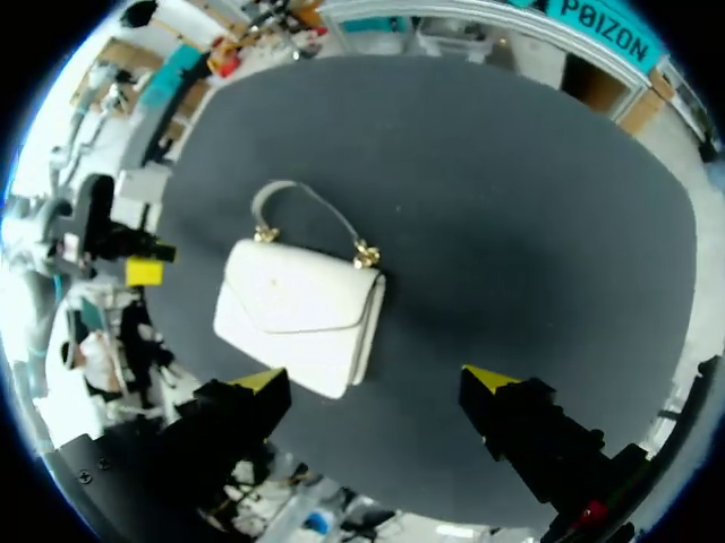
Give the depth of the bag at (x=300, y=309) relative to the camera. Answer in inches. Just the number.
9.0
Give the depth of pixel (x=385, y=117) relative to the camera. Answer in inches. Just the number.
10.5
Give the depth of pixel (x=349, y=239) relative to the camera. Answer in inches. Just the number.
10.9
